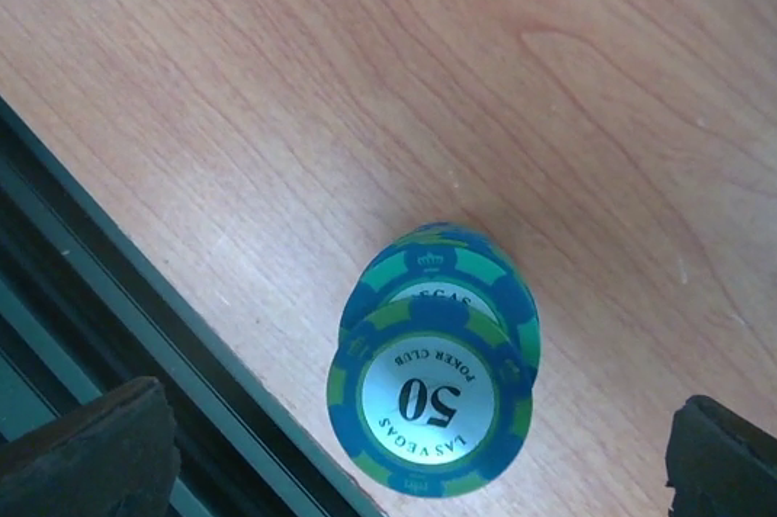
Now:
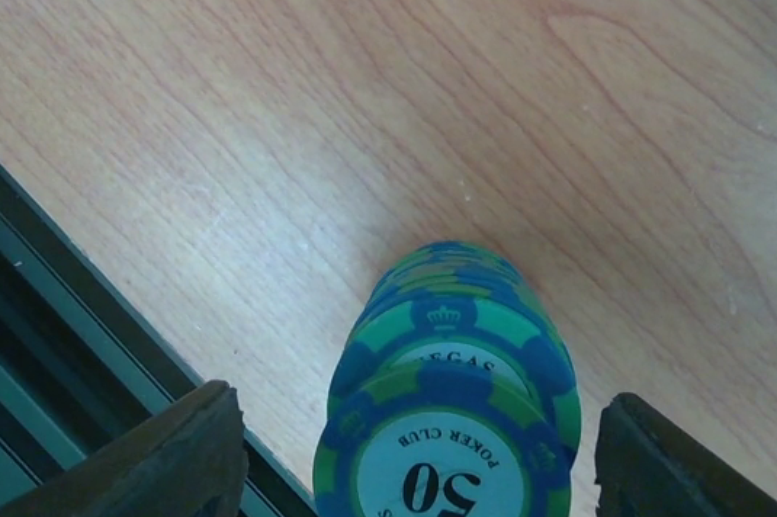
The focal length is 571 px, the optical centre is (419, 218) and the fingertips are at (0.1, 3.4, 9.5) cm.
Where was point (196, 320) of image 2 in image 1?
[224, 294]
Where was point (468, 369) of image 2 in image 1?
[450, 302]
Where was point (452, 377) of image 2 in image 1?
[437, 308]
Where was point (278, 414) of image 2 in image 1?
[293, 376]
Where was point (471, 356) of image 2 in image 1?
[452, 293]
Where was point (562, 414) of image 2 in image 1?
[525, 338]
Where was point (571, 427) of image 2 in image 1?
[532, 349]
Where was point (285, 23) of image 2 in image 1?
[302, 41]
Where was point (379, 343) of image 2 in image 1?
[380, 283]
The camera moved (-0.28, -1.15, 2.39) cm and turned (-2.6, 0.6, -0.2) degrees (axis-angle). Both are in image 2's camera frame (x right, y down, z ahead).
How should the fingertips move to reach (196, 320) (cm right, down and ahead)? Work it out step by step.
In image 1: (224, 294)
Lens distortion: small
Corrected for the turn = (224, 294) rotated by (2.6, -0.6, 0.2) degrees = (218, 267)
Shift in y = 267 - 320 = -53 px
Pixels from centre = 267 - 218 = 49 px
Depth = (focal length * move down - pixels from centre * move ahead) / shift = (571 * (-1.15) - 49 * 2.39) / (-53) = (-656.65 - 117.11) / (-53) = -773.76 / (-53) = 14.6 cm
Right of the camera = (x - centre x) * depth / focal length = (196 - 419) * 14.6 / 571 = -5.7 cm
Down from the camera = (y - centre y) * depth / focal length = (320 - 218) * 14.6 / 571 = 2.6 cm
Offset = (right, down, depth) - fingertips = (-5.7, 2.6, 14.6) - (0.1, 3.4, 9.5) = (-5.8, -0.8, 5.1) cm
Would the fingertips close on that exact spot? no
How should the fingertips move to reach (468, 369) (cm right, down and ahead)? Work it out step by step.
In image 1: (450, 302)
Lens distortion: small
Corrected for the turn = (450, 302) rotated by (2.6, -0.6, 0.2) degrees = (444, 276)
Shift in y = 276 - 369 = -93 px
Pixels from centre = 276 - 218 = 58 px
Depth = (focal length * move down - pixels from centre * move ahead) / shift = (571 * (-1.15) - 58 * 2.39) / (-93) = (-656.65 - 138.62) / (-93) = -795.27 / (-93) = 8.6 cm
Right of the camera = (x - centre x) * depth / focal length = (468 - 419) * 8.6 / 571 = 0.7 cm
Down from the camera = (y - centre y) * depth / focal length = (369 - 218) * 8.6 / 571 = 2.3 cm
Offset = (right, down, depth) - fingertips = (0.7, 2.3, 8.6) - (0.1, 3.4, 9.5) = (0.6, -1.1, -0.9) cm
Would the fingertips close on that exact spot? maybe
